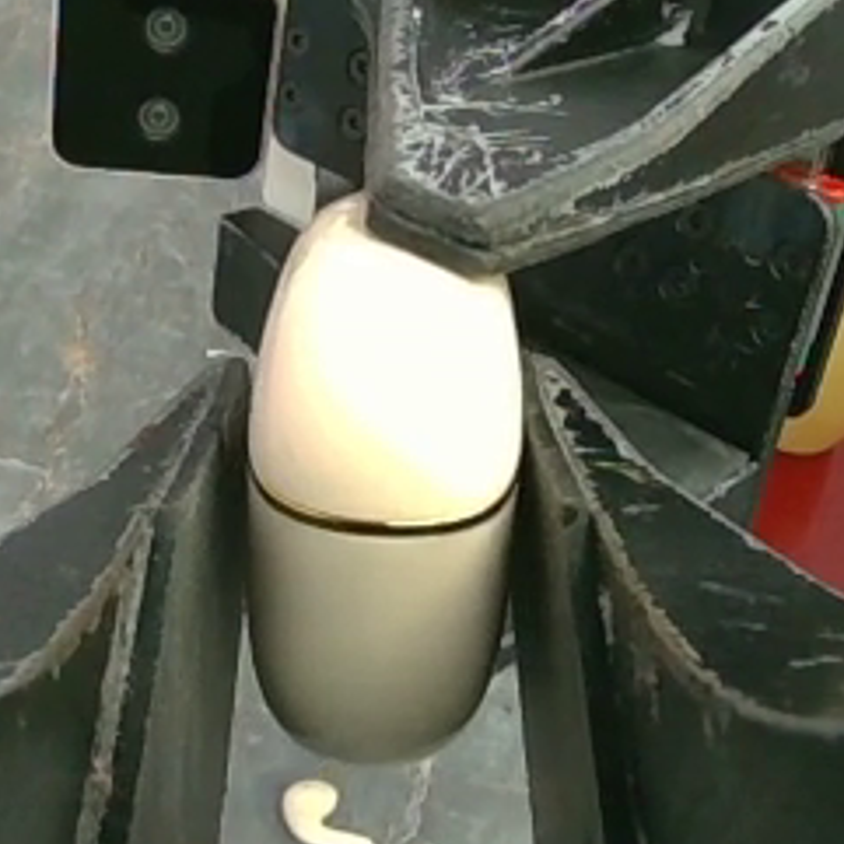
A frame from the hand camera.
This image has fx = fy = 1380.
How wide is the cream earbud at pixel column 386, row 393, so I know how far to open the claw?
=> Around 2.2 cm
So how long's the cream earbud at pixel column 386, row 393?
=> Around 4.5 cm
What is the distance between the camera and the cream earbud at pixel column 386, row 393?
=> Around 11.2 cm
